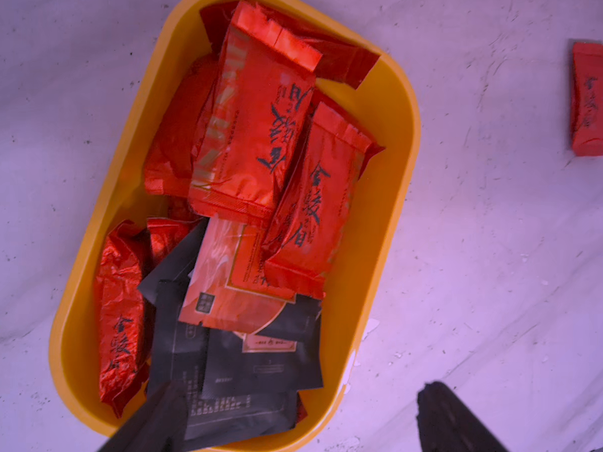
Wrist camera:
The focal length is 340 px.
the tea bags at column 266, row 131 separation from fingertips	0.131 m
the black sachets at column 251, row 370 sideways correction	Left by 0.032 m
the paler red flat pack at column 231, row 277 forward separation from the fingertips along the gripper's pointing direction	0.090 m
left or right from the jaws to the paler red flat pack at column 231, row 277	Left
